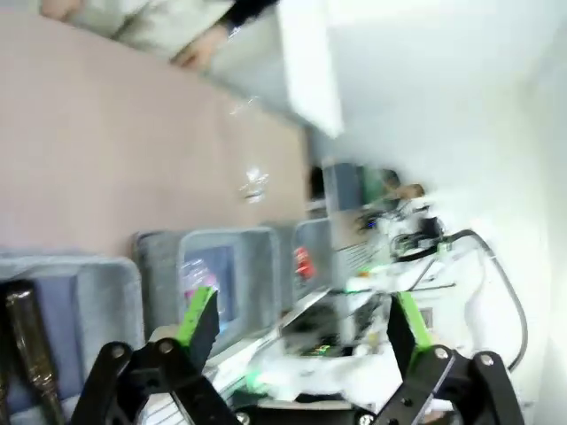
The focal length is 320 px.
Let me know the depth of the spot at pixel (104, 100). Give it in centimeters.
Estimated at 42.3 centimeters.
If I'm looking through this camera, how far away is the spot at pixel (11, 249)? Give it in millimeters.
About 283 millimeters.
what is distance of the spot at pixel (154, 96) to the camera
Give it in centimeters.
Close to 52.2 centimeters.
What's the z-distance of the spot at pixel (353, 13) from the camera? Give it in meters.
Its depth is about 1.709 meters.
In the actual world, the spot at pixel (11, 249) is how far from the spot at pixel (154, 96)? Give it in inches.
About 14.2 inches.
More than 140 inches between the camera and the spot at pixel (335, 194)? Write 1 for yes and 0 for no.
0
